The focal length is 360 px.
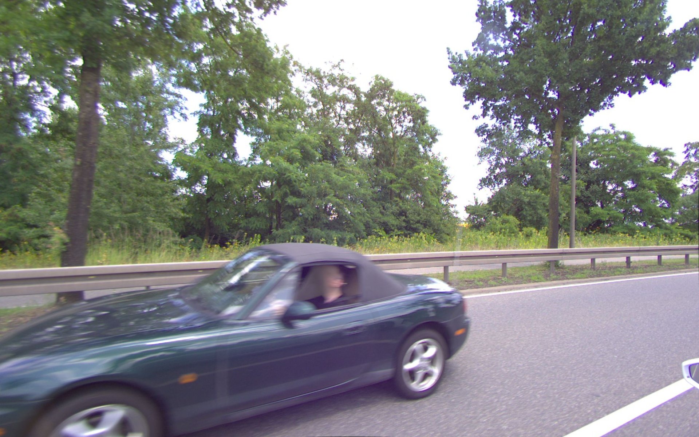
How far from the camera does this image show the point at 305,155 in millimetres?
18936

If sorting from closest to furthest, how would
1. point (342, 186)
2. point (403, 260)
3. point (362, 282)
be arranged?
point (403, 260)
point (362, 282)
point (342, 186)

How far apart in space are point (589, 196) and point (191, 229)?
110 feet

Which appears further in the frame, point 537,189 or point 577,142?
point 577,142

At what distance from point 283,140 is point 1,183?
37.0 feet

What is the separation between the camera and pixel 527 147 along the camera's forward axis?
98.8 ft

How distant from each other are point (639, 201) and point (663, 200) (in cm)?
430

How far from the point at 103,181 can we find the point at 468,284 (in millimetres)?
13747

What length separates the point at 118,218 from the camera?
11326 millimetres

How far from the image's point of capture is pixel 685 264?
12.4m

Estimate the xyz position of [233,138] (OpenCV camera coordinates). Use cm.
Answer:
(-740, -497, 2241)

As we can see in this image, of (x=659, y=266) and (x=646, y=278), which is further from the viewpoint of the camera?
(x=659, y=266)

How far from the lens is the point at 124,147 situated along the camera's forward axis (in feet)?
34.9

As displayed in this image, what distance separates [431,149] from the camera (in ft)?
102

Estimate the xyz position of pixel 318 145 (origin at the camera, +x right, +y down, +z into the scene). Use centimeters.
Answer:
(-203, -442, 2177)

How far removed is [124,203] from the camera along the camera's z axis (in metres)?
12.3

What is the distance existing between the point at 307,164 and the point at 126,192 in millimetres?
8082

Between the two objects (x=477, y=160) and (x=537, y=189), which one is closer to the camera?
(x=537, y=189)

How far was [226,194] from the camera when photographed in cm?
1805

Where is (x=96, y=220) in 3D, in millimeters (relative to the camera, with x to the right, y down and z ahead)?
(-8198, -35, 11502)

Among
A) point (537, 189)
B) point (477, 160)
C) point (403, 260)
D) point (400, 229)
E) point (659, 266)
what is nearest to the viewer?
point (403, 260)

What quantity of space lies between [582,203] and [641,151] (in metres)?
6.02

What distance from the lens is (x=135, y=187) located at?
42.6 feet
